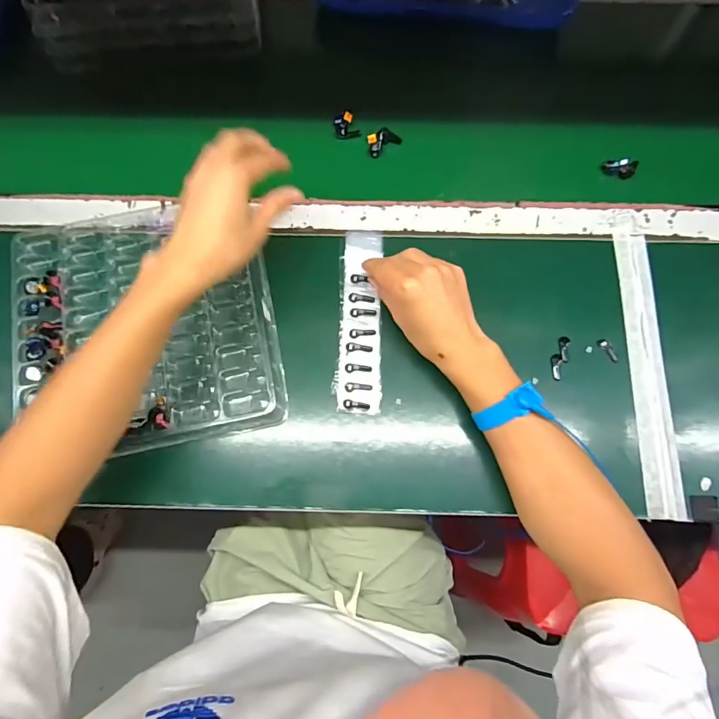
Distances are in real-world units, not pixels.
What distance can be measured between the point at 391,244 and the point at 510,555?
52.5 centimetres

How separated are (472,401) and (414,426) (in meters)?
0.064

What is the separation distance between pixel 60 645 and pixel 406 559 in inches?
14.38

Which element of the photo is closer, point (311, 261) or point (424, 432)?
point (424, 432)

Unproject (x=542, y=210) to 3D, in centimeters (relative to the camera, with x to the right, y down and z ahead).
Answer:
(20.9, -17.1, 51.5)

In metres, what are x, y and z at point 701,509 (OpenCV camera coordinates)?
(0.324, 0.142, 0.420)

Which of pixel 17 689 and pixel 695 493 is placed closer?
pixel 17 689

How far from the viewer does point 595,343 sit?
0.472 m

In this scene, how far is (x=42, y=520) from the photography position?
1.102 ft

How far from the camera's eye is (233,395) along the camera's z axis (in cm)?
43.6

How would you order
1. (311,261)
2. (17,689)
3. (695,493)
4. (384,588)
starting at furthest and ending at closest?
(311,261)
(384,588)
(695,493)
(17,689)

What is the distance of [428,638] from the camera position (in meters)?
0.552

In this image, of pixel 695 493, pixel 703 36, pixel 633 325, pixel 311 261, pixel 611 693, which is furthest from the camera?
pixel 703 36

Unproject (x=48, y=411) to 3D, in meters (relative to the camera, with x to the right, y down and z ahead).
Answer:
(-0.231, 0.039, 0.331)

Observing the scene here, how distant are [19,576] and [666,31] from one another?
1.521 meters

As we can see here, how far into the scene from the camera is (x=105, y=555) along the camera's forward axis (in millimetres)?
1070

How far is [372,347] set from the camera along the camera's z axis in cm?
46.6

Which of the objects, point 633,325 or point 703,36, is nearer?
point 633,325

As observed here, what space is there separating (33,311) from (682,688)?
24.60 inches

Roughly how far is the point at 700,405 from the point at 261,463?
44.7 cm

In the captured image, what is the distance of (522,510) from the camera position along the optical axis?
1.311ft

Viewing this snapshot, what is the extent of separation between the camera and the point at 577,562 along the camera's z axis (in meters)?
0.370

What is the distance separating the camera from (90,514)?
3.473ft
